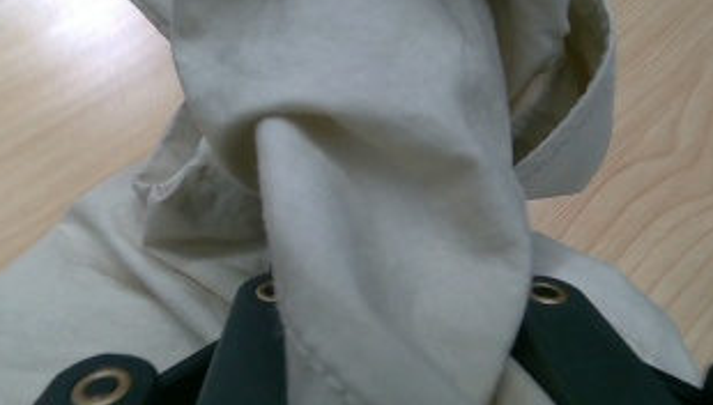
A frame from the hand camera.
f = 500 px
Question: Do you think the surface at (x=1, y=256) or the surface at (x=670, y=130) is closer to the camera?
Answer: I'd say the surface at (x=1, y=256).

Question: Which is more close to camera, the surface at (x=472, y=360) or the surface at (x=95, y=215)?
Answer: That would be the surface at (x=472, y=360).

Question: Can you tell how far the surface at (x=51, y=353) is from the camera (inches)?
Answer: Roughly 6.8in from the viewpoint.

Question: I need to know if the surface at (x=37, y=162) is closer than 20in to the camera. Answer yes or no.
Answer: Yes.

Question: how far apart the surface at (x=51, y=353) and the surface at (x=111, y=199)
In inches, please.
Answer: Approximately 2.5in.

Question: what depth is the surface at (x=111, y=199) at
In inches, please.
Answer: Close to 8.1in.

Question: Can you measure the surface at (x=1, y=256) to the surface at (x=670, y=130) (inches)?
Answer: It comes to 12.4in.

